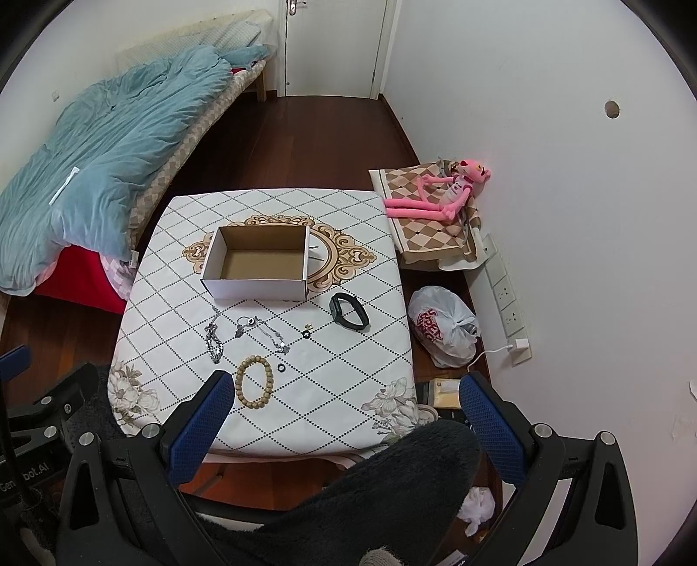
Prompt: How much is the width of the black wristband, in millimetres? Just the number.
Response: 75

